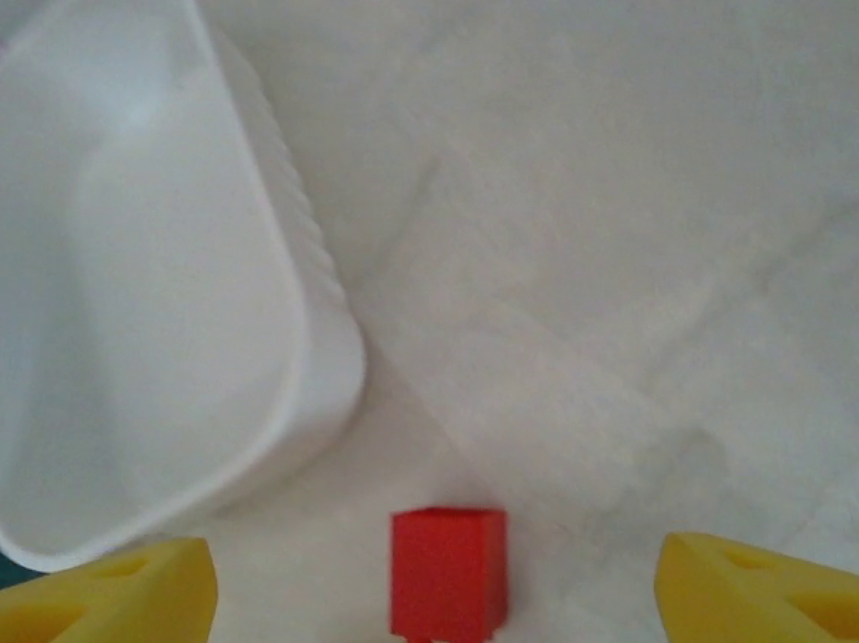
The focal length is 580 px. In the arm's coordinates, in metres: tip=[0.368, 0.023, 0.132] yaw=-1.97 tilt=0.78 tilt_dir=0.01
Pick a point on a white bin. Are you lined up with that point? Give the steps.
White bin: at (302, 394)
Spot straight below the gripper: (559, 523)
Offset right in the picture ~ -0.066 m
Offset up in the picture ~ 0.041 m
Picture right, in the arm's axes = (cos(yaw), sin(yaw)) = (cos(-1.97), sin(-1.97)) = (-0.389, -0.921)
Picture up, in the arm's axes = (-sin(yaw), cos(yaw)) = (0.921, -0.389)
Move = offset right * picture right + offset up * picture up = -0.066 * (-0.389, -0.921) + 0.041 * (0.921, -0.389) = (0.063, 0.045) m
Goal = tip + move = (0.368, 0.023) + (0.063, 0.045) = (0.431, 0.068) m
Distance to move = sqrt(0.063**2 + 0.045**2) = 0.077 m
Lined up (within 0.02 m)? 0.077 >= 0.02, so no
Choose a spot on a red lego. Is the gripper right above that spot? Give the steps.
Red lego: at (450, 579)
Spot straight below the gripper: (559, 523)
Offset right in the picture ~ -0.029 m
Offset up in the picture ~ -0.016 m
Picture right, in the arm's axes = (cos(yaw), sin(yaw)) = (cos(-1.97), sin(-1.97)) = (-0.389, -0.921)
Picture up, in the arm's axes = (-sin(yaw), cos(yaw)) = (0.921, -0.389)
Move = offset right * picture right + offset up * picture up = -0.029 * (-0.389, -0.921) + (-0.016) * (0.921, -0.389) = (-0.003, 0.033) m
Goal = tip + move = (0.368, 0.023) + (-0.003, 0.033) = (0.365, 0.056) m
Distance to move = sqrt((-0.003)**2 + 0.033**2) = 0.033 m
Lined up (within 0.02 m)? 0.033 >= 0.02, so no
